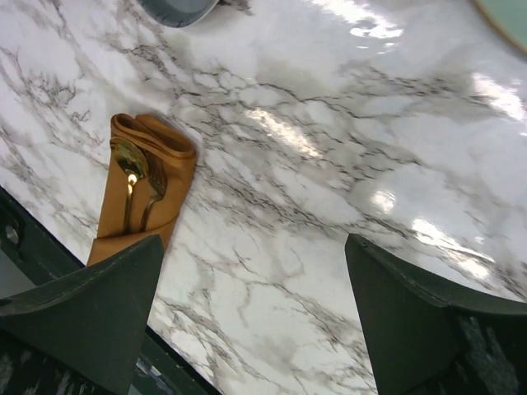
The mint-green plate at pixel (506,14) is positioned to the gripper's right.
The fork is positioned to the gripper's left.
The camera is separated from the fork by thirty centimetres.
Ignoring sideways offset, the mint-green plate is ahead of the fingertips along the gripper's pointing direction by eight centimetres.
